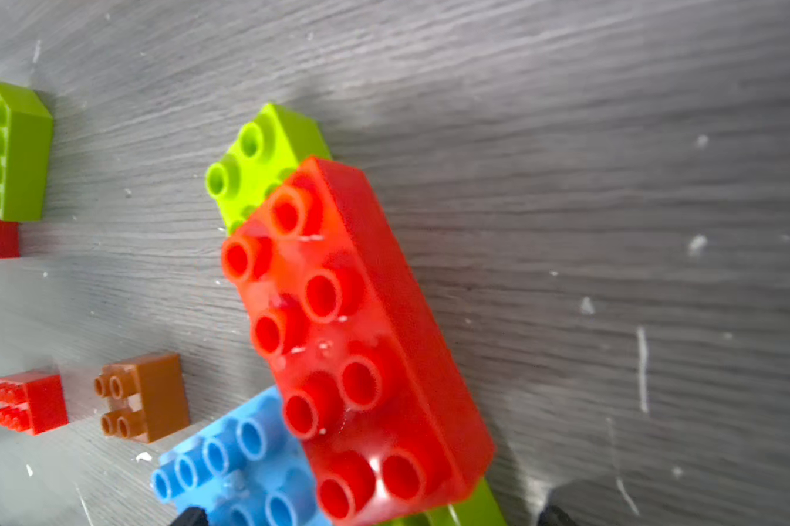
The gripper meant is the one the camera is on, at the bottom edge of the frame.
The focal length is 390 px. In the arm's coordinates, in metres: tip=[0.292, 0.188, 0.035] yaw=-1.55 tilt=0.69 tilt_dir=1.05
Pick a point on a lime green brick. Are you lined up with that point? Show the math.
Lime green brick: pixel (17, 129)
Spot straight below the gripper: (380, 525)
Error right in the picture ≈ -0.238 m
Error up in the picture ≈ 0.119 m
Picture right, in the arm's axes = (cos(yaw), sin(yaw)) = (cos(-1.55), sin(-1.55)) = (0.021, -1.000)
Picture up, in the arm's axes = (-sin(yaw), cos(yaw)) = (1.000, 0.021)
Move = error right × picture right + error up × picture up = -0.238 × (0.021, -1.000) + 0.119 × (1.000, 0.021) = (0.114, 0.240) m
New position = tip + move = (0.292, 0.188) + (0.114, 0.240) = (0.406, 0.428) m
Length of the move = √(0.114² + 0.240²) = 0.266 m
Lined up (within 0.02 m)? 0.266 ≥ 0.02, so no
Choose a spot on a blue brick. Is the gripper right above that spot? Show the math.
Blue brick: pixel (236, 471)
Spot straight below the gripper: (380, 525)
Error right in the picture ≈ -0.036 m
Error up in the picture ≈ 0.008 m
Picture right, in the arm's axes = (cos(yaw), sin(yaw)) = (cos(-1.55), sin(-1.55)) = (0.021, -1.000)
Picture up, in the arm's axes = (-sin(yaw), cos(yaw)) = (1.000, 0.021)
Move = error right × picture right + error up × picture up = -0.036 × (0.021, -1.000) + 0.008 × (1.000, 0.021) = (0.007, 0.036) m
New position = tip + move = (0.292, 0.188) + (0.007, 0.036) = (0.299, 0.224) m
Length of the move = √(0.007² + 0.036²) = 0.037 m
Lined up (within 0.02 m)? 0.037 ≥ 0.02, so no
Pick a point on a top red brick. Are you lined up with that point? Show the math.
Top red brick: pixel (381, 416)
Spot straight below the gripper: (380, 525)
Error right in the picture ≈ 0.007 m
Error up in the picture ≈ 0.031 m
Picture right, in the arm's axes = (cos(yaw), sin(yaw)) = (cos(-1.55), sin(-1.55)) = (0.021, -1.000)
Picture up, in the arm's axes = (-sin(yaw), cos(yaw)) = (1.000, 0.021)
Move = error right × picture right + error up × picture up = 0.007 × (0.021, -1.000) + 0.031 × (1.000, 0.021) = (0.031, -0.006) m
New position = tip + move = (0.292, 0.188) + (0.031, -0.006) = (0.323, 0.182) m
Length of the move = √(0.031² + (-0.006)²) = 0.032 m
Lined up (within 0.02 m)? 0.032 ≥ 0.02, so no
